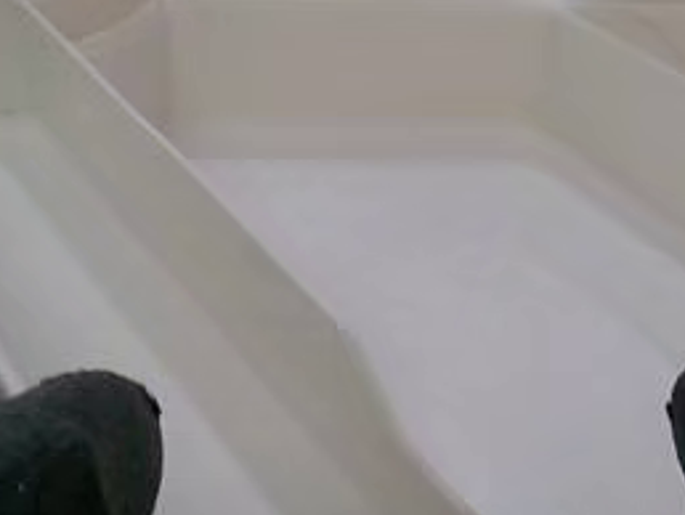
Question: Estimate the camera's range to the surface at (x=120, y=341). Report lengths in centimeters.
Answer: About 18.4 cm from the camera.

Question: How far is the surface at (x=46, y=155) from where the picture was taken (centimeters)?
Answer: Looks like 22.0 cm.

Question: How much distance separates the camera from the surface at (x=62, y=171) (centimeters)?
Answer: Roughly 21.7 cm from the viewpoint.

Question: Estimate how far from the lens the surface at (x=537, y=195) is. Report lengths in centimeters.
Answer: I'd estimate 23.0 cm.

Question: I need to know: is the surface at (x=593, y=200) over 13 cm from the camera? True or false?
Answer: True.

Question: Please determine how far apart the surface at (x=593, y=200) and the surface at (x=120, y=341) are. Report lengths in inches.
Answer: Close to 4.1 in.

